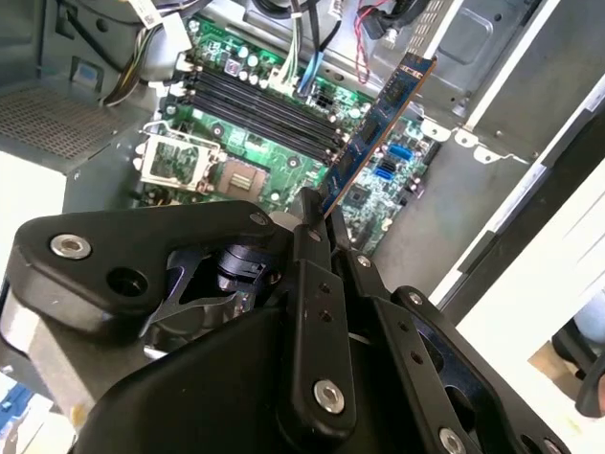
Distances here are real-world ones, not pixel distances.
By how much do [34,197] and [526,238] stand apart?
0.290m

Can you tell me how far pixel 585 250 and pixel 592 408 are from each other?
0.621 m

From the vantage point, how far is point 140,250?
0.078 meters

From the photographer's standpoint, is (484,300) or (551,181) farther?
(484,300)

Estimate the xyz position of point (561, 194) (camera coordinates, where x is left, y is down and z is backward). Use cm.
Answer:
(-14.3, -1.8, -20.8)

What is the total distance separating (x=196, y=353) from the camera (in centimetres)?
6.7

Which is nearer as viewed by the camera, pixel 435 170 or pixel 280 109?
pixel 280 109

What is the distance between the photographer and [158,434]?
0.172ft

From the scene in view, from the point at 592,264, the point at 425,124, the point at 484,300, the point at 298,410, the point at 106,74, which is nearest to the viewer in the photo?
the point at 298,410

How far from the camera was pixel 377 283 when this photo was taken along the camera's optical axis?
0.392 ft

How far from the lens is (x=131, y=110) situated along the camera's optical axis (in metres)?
0.327

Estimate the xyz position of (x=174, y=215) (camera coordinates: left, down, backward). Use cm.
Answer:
(3.2, -0.3, -9.5)

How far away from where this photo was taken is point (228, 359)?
69 mm

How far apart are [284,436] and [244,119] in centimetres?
30.5

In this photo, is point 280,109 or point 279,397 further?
point 280,109

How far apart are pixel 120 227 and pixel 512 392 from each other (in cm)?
10.0

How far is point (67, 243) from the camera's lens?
0.070m

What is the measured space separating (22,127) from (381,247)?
0.321 meters

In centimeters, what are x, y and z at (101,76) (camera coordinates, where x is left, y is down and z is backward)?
(17.5, -13.2, -32.7)

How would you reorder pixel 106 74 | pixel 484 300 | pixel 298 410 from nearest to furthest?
pixel 298 410, pixel 484 300, pixel 106 74

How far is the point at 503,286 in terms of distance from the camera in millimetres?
460

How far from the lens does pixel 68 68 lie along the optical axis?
1.062 ft

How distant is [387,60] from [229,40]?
13.1 cm
